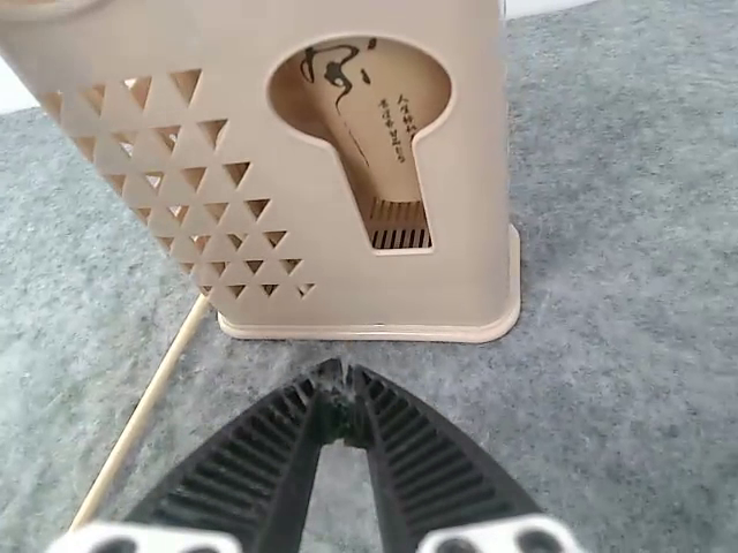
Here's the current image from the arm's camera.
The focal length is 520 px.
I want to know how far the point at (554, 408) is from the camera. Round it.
The camera is 19 cm from the point at (554, 408).
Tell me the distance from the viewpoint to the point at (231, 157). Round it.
The camera is 17 cm from the point at (231, 157).
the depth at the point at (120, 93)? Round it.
About 15 cm from the camera.
